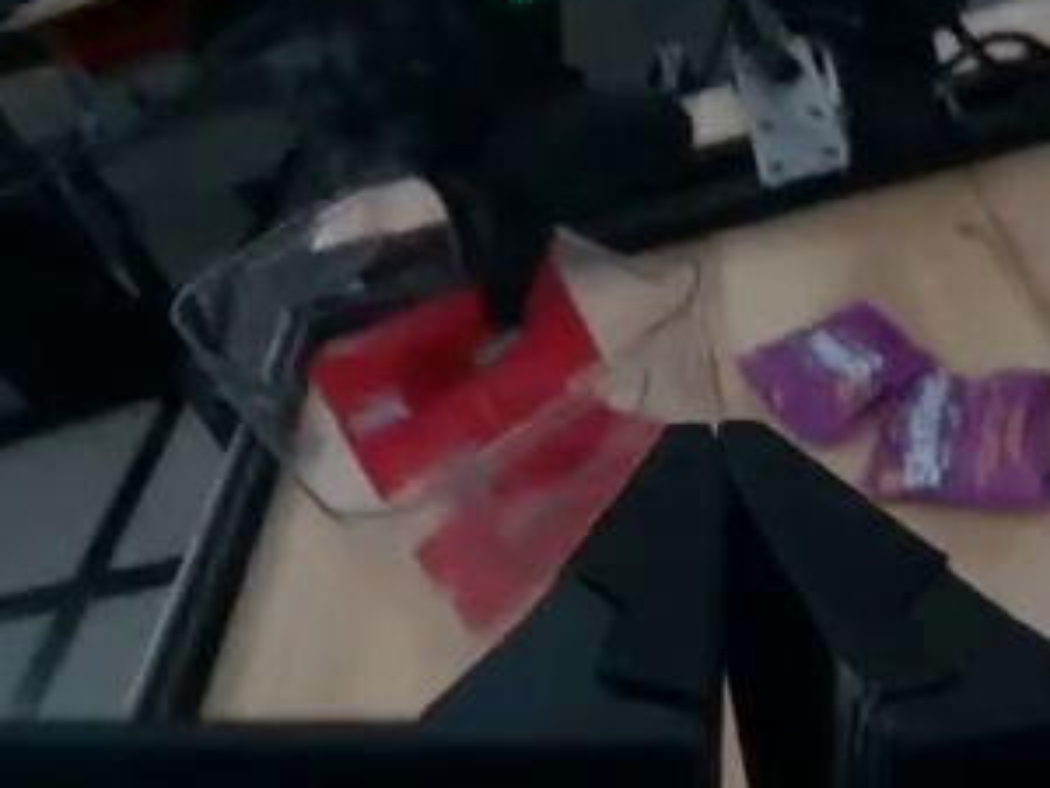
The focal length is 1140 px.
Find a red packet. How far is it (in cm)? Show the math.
Location: (428, 390)
Opposite edges: (423, 306), (497, 437)
Size in the image = sqrt((497 - 423)^2 + (437 - 306)^2) = 150 px
Actual size ≈ 6.5 cm
Depth = focal length * actual size / size in the image = 1140 * 6.5 / 150 = 49.4 cm
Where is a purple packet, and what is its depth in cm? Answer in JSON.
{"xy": [848, 358], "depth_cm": 51.3}
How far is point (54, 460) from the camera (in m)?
2.312
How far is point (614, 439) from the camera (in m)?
0.487
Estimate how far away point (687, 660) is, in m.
0.063
